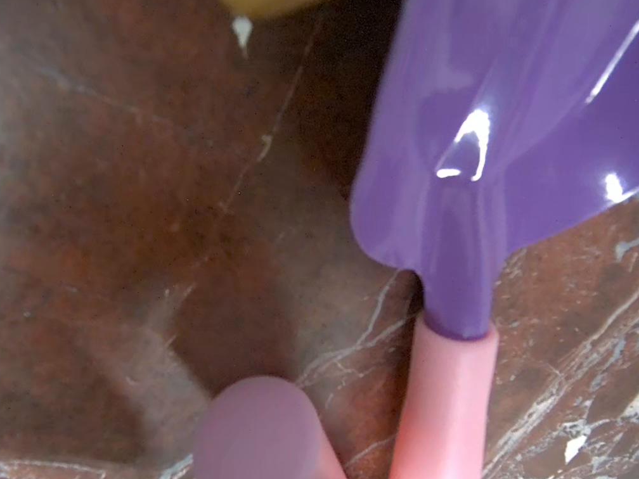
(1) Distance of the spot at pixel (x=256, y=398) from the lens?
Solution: 80 millimetres
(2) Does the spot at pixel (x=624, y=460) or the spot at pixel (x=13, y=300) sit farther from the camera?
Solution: the spot at pixel (x=624, y=460)
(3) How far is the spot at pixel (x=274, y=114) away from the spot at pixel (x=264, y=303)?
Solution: 37 millimetres
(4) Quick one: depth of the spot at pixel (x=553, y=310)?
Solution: 131 millimetres
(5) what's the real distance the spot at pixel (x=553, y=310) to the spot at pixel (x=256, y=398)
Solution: 93 millimetres
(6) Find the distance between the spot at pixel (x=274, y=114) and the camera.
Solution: 72 millimetres
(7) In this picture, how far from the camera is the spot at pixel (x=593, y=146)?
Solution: 89 millimetres
